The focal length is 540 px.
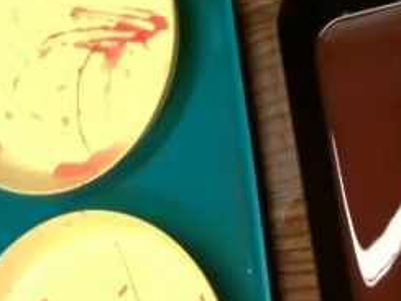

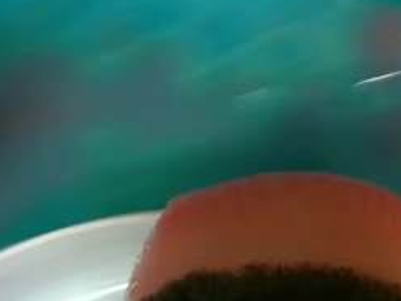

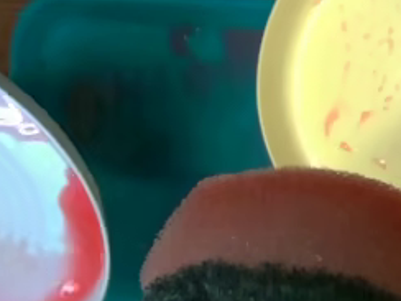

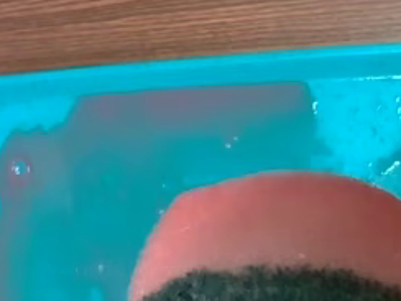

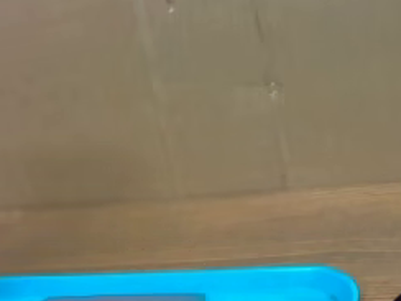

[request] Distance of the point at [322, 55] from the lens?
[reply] 0.587 metres
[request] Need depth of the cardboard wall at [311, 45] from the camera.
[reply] 0.589 metres
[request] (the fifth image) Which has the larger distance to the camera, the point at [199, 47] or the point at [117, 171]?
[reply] the point at [117, 171]
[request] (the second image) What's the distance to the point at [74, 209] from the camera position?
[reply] 0.136 metres
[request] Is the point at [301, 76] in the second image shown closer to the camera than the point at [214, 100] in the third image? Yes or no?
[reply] yes
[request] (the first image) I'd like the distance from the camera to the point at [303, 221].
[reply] 0.277 metres
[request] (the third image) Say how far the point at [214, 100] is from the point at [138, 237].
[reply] 0.113 metres
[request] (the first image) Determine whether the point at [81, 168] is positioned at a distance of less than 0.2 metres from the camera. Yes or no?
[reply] no
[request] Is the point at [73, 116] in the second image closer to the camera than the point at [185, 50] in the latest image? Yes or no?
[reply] yes
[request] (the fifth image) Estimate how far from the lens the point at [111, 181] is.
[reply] 0.748 metres
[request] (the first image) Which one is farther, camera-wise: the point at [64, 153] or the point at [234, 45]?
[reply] the point at [64, 153]
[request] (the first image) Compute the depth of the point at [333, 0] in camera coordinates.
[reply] 0.269 metres
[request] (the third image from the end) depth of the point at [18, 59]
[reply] 0.411 metres
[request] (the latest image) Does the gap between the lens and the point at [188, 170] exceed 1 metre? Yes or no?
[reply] no
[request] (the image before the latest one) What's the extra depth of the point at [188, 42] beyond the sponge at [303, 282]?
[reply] 0.296 metres
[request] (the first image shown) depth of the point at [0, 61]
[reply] 0.370 metres
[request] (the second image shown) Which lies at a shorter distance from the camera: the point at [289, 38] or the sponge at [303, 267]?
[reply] the sponge at [303, 267]
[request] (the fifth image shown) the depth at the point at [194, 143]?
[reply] 0.683 metres
